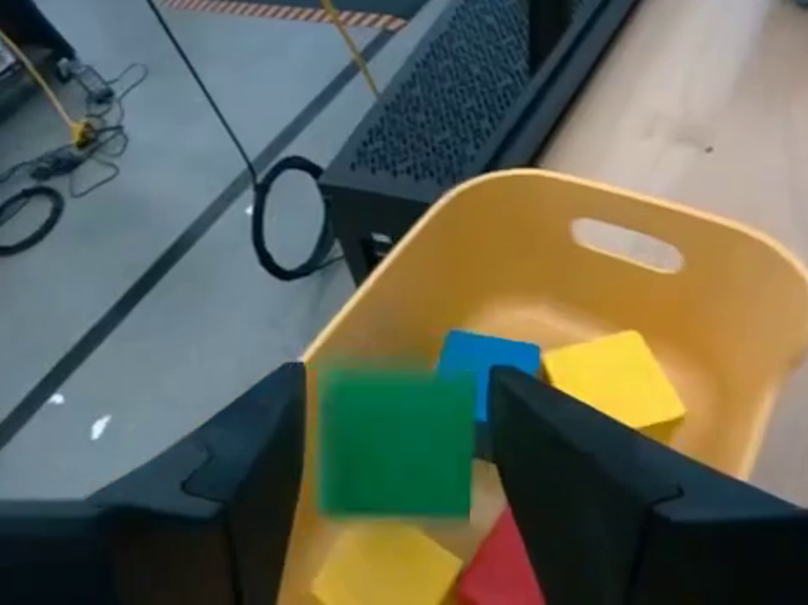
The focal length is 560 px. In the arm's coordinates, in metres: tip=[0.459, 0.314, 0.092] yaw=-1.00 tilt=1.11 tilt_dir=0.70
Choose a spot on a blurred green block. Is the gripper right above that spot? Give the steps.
Blurred green block: at (394, 441)
Spot straight below the gripper: (442, 517)
Gap right in the picture: about -0.001 m
Gap up in the picture: about -0.013 m, after correcting for the viewing angle (in raw pixels, the point is above the landing spot)
Picture right, in the arm's axes = (cos(yaw), sin(yaw)) = (cos(-1.00), sin(-1.00)) = (0.540, -0.841)
Picture up, in the arm's axes = (-sin(yaw), cos(yaw)) = (0.841, 0.540)
Move = gap right * picture right + gap up * picture up = -0.001 * (0.540, -0.841) + (-0.013) * (0.841, 0.540) = (-0.011, -0.006) m
Goal = tip + move = (0.459, 0.314) + (-0.011, -0.006) = (0.448, 0.308) m
Distance to move = sqrt((-0.011)^2 + (-0.006)^2) = 0.013 m
Lined up (within 0.02 m)? 0.013 < 0.02, so yes
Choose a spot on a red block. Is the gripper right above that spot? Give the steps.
Red block: at (501, 562)
Spot straight below the gripper: (442, 517)
Gap right in the picture: about 0.014 m
Gap up in the picture: about -0.016 m
Picture right, in the arm's axes = (cos(yaw), sin(yaw)) = (cos(-1.00), sin(-1.00)) = (0.540, -0.841)
Picture up, in the arm's axes = (-sin(yaw), cos(yaw)) = (0.841, 0.540)
Move = gap right * picture right + gap up * picture up = 0.014 * (0.540, -0.841) + (-0.016) * (0.841, 0.540) = (-0.006, -0.020) m
Goal = tip + move = (0.459, 0.314) + (-0.006, -0.020) = (0.453, 0.294) m
Distance to move = sqrt((-0.006)^2 + (-0.020)^2) = 0.021 m
Lined up (within 0.02 m)? 0.021 >= 0.02, so no
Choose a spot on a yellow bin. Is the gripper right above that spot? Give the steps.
Yellow bin: at (762, 311)
Spot straight below the gripper: (442, 517)
Gap right in the picture: about 0.091 m
Gap up in the picture: about 0.036 m
Picture right, in the arm's axes = (cos(yaw), sin(yaw)) = (cos(-1.00), sin(-1.00)) = (0.540, -0.841)
Picture up, in the arm's axes = (-sin(yaw), cos(yaw)) = (0.841, 0.540)
Move = gap right * picture right + gap up * picture up = 0.091 * (0.540, -0.841) + 0.036 * (0.841, 0.540) = (0.079, -0.057) m
Goal = tip + move = (0.459, 0.314) + (0.079, -0.057) = (0.538, 0.257) m
Distance to move = sqrt(0.079^2 + (-0.057)^2) = 0.097 m
Lined up (within 0.02 m)? 0.097 >= 0.02, so no
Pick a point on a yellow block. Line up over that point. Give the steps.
Yellow block: at (616, 380)
Spot straight below the gripper: (442, 517)
Gap right in the picture: about 0.052 m
Gap up in the picture: about 0.028 m
Picture right, in the arm's axes = (cos(yaw), sin(yaw)) = (cos(-1.00), sin(-1.00)) = (0.540, -0.841)
Picture up, in the arm's axes = (-sin(yaw), cos(yaw)) = (0.841, 0.540)
Move = gap right * picture right + gap up * picture up = 0.052 * (0.540, -0.841) + 0.028 * (0.841, 0.540) = (0.052, -0.029) m
Goal = tip + move = (0.459, 0.314) + (0.052, -0.029) = (0.511, 0.285) m
Distance to move = sqrt(0.052^2 + (-0.029)^2) = 0.060 m
Lined up before moving (within 0.02 m)? 0.060 >= 0.02, so no
